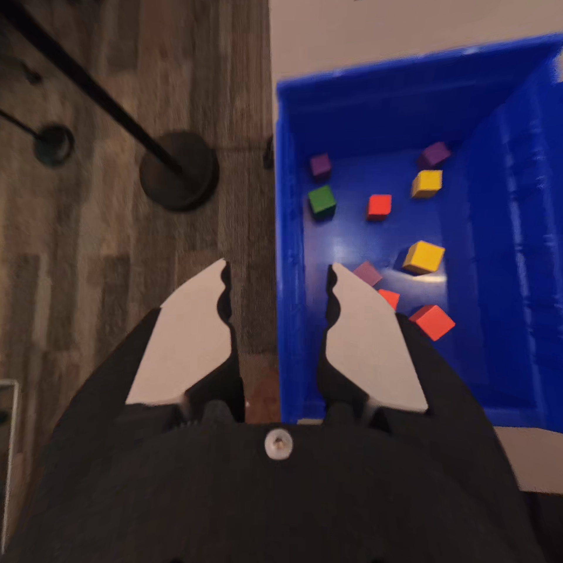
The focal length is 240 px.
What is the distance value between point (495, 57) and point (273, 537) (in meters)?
0.302

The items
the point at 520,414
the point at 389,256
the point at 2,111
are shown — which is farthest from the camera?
the point at 2,111

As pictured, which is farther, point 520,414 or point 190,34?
point 190,34

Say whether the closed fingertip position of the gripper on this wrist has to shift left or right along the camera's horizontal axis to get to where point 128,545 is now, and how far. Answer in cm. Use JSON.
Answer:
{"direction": "left", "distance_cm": 2.3}

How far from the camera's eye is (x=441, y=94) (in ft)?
0.679

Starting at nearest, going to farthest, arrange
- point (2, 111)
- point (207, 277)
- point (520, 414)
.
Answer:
point (207, 277) < point (520, 414) < point (2, 111)

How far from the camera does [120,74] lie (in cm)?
128.5

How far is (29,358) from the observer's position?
122.7 cm

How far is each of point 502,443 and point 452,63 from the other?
0.346 meters

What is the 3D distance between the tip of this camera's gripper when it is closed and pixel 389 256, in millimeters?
176

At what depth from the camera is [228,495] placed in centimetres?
4.2

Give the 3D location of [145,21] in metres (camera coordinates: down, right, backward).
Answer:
(-1.417, -0.745, -1.289)

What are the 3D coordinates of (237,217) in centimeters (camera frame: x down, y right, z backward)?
(-29.8, -20.5, -110.4)

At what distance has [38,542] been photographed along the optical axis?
0.040 metres

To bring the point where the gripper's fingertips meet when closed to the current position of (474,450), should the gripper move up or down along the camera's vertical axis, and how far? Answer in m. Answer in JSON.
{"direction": "down", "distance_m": 0.048}

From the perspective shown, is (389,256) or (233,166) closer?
(389,256)

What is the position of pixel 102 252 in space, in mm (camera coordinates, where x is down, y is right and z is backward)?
(-149, -918, -1210)

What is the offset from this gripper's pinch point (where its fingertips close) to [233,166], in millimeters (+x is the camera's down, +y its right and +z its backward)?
(-538, -229, -987)

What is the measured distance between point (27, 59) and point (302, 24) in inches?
83.48

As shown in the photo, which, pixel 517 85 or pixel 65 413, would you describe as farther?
pixel 517 85

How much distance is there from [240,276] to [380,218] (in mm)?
863

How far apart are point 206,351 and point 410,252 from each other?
248mm

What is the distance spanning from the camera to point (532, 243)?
19.3 centimetres

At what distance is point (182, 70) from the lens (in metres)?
1.223

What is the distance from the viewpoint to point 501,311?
0.733 feet

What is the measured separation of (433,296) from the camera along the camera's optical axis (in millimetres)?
257

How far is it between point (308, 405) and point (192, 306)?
0.609 ft
